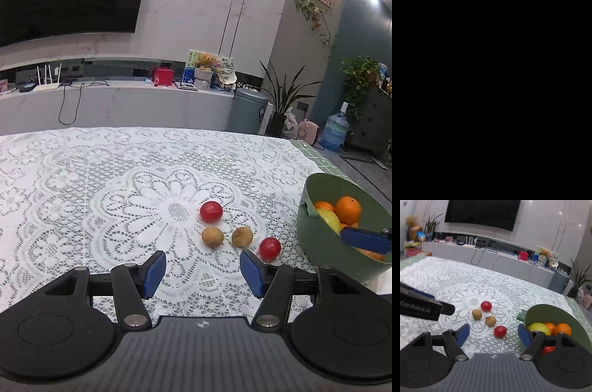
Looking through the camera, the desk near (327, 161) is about 637 mm away.
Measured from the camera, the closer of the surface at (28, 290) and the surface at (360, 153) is the surface at (28, 290).
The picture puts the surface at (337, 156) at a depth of 2043 mm.
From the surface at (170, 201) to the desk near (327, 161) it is 567 mm.
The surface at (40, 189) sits 297 mm from the camera.
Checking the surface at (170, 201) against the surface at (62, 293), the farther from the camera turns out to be the surface at (170, 201).
